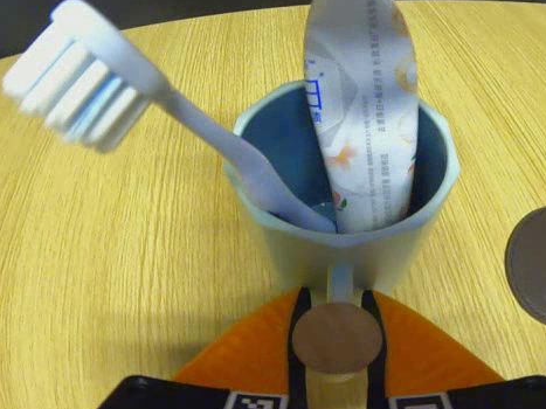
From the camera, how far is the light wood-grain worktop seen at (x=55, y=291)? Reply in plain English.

The camera sees the light wood-grain worktop seen at (x=55, y=291) at a depth of 235 mm.

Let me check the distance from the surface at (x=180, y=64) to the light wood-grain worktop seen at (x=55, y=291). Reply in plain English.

From the surface at (x=180, y=64) to the light wood-grain worktop seen at (x=55, y=291) it is 263 mm.

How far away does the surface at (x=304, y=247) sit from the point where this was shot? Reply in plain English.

The distance from the camera to the surface at (x=304, y=247) is 121 mm.

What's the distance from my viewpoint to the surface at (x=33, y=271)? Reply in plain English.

Along the camera's viewing axis, the surface at (x=33, y=271) is 245 mm out.

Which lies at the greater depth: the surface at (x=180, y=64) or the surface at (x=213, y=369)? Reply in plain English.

Comparing how far the surface at (x=180, y=64) and the surface at (x=213, y=369) are from the camera, the farther is the surface at (x=180, y=64).

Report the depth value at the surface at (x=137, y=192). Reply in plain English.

The camera is separated from the surface at (x=137, y=192) by 271 mm.

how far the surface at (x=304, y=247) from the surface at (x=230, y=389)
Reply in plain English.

The distance separating the surface at (x=304, y=247) and the surface at (x=230, y=389) is roughly 58 mm.

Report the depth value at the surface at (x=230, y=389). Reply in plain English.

Looking through the camera, the surface at (x=230, y=389) is about 81 mm away.

